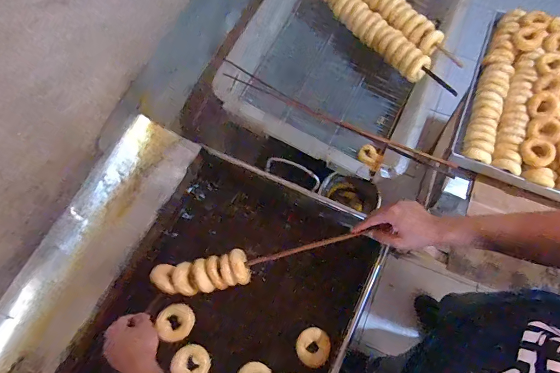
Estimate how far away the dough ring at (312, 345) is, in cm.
74.8
